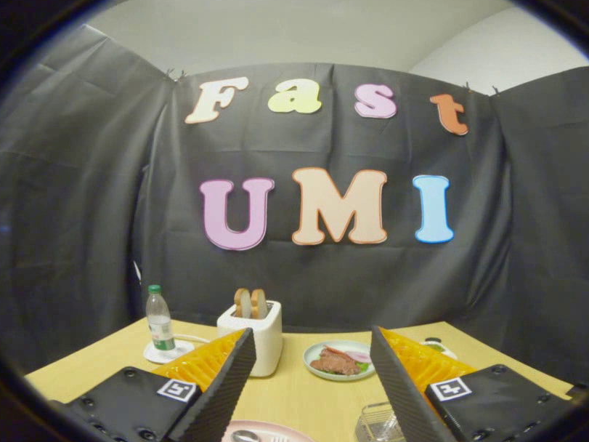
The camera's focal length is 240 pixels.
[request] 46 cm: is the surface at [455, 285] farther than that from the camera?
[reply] yes
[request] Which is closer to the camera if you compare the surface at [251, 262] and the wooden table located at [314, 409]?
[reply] the wooden table located at [314, 409]
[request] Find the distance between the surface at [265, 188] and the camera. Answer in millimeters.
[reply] 861 mm
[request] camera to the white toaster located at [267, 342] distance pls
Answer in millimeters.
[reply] 451 mm
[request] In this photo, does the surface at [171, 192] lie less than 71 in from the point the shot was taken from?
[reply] yes
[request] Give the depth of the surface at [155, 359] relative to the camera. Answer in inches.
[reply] 17.3 in
